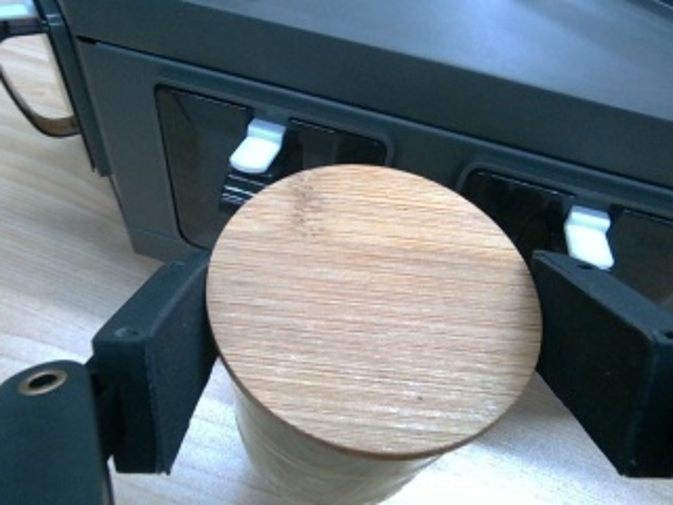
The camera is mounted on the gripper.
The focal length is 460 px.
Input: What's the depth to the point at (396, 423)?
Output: 7.2 centimetres
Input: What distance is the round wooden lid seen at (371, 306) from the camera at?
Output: 8.3 centimetres
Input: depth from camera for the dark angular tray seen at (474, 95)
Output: 13.3 centimetres
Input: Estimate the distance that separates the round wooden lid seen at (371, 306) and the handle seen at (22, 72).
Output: 38.7 centimetres
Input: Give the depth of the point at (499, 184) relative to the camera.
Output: 14.6 centimetres
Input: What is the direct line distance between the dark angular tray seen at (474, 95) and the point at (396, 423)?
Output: 9.9 centimetres
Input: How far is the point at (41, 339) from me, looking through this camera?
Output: 21.5 centimetres
